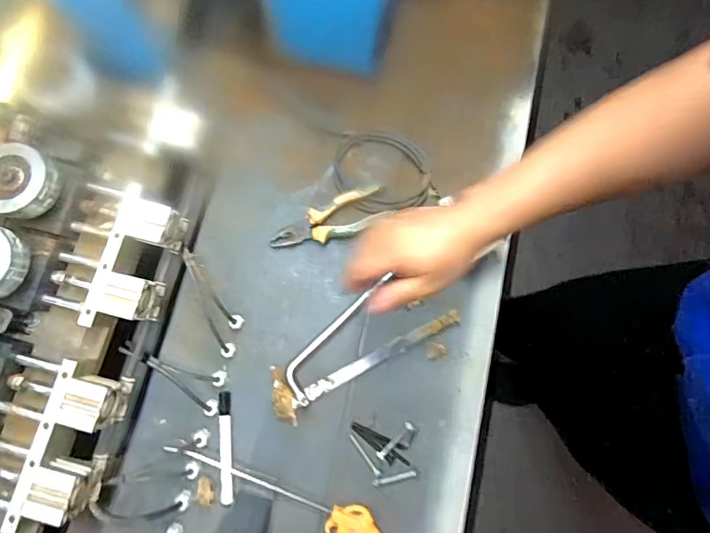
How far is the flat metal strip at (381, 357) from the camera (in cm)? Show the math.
Edges: (305, 396), (458, 314)
Actual size across the view: about 25.2 cm
Size in pixels = sqrt((458 - 305)^2 + (396 - 314)^2) = 174 px
Focal length: about 440 px
Depth = focal length * actual size / size in pixels = 440 * 25.2 / 174 = 63.7 cm
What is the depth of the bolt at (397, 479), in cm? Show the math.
Edges: (372, 484), (417, 473)
Actual size across the view: about 6.5 cm
Size in pixels = sqrt((417 - 372)^2 + (484 - 473)^2) = 46 px
Depth = focal length * actual size / size in pixels = 440 * 6.5 / 46 = 62.2 cm
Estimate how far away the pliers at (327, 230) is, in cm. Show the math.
Edges: (270, 241), (380, 190)
Actual size across the view: about 18.3 cm
Size in pixels = sqrt((380 - 270)^2 + (241 - 190)^2) = 121 px
Depth = focal length * actual size / size in pixels = 440 * 18.3 / 121 = 66.5 cm
